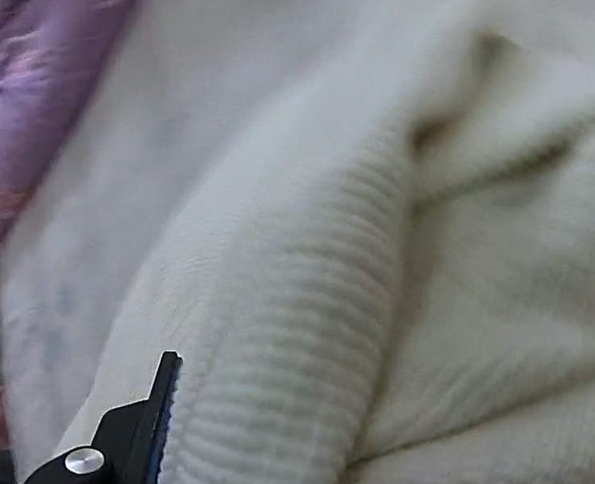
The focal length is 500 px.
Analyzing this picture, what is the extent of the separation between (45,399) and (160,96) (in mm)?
540

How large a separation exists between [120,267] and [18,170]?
40.2 cm

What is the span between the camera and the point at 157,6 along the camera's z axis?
0.590 m

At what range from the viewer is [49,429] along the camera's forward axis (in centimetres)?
71.0

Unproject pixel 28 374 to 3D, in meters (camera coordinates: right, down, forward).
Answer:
(-0.486, 0.246, 0.794)

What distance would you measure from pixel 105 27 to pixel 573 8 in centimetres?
60.6

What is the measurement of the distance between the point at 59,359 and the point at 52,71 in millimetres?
454

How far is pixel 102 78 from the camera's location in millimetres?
682

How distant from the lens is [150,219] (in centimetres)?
54.0

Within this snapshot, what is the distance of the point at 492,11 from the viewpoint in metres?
0.265

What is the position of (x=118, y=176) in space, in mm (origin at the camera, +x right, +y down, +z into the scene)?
(-229, -86, 611)

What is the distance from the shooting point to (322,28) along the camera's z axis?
1.255ft

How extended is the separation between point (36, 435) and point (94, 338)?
318mm

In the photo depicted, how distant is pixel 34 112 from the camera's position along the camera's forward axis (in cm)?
72.6

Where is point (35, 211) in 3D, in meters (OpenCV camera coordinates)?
(-0.495, -0.060, 0.853)

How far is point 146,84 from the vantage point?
1.921 ft

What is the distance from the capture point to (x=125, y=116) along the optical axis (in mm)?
618
